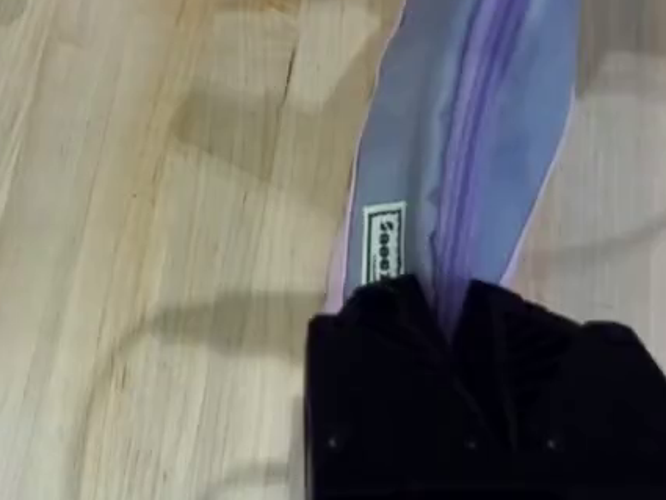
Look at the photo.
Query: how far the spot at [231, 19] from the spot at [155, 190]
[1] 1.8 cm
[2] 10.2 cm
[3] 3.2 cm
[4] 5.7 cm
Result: 2
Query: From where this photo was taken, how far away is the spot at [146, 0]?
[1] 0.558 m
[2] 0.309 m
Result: 2
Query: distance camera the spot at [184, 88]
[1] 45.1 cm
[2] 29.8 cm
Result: 2
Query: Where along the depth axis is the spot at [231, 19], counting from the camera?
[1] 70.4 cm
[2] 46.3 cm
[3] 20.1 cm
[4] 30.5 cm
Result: 4
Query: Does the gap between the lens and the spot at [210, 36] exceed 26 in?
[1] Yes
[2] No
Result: 2
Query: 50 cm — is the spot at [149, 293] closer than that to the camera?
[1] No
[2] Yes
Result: 2
